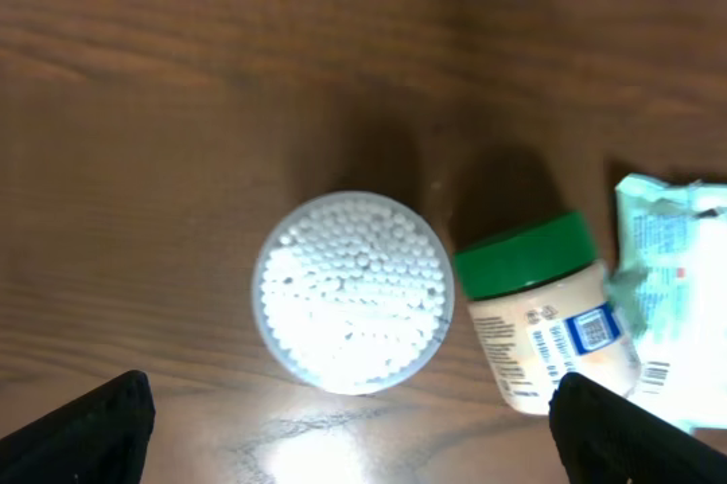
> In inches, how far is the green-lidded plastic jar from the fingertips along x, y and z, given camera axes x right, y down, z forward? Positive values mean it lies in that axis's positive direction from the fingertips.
(3.5, 0.2, 3.5)
